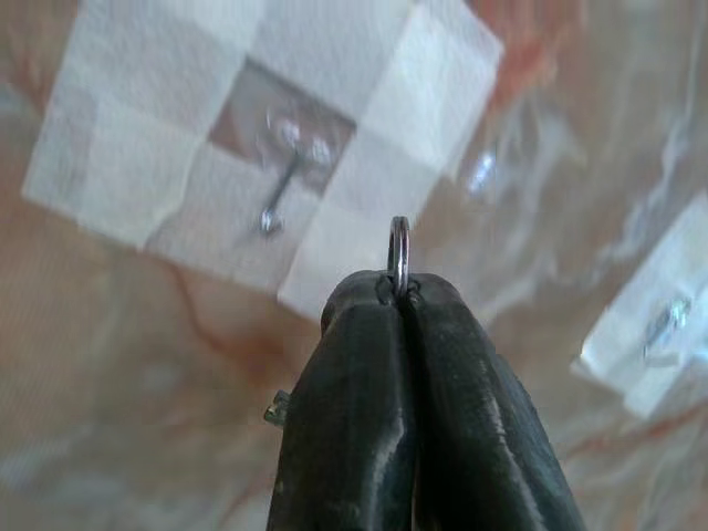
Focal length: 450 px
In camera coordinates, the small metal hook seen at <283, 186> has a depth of 5.0 inches.
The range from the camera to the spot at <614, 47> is 5.8 inches.
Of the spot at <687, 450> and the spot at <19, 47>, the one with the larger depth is the spot at <687, 450>.
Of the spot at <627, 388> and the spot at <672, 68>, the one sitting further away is the spot at <627, 388>.
